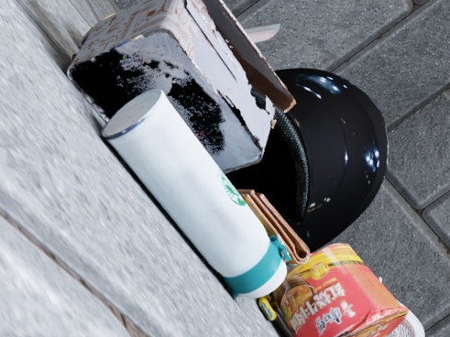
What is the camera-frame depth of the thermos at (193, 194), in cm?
79.2
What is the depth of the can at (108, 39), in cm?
109.1
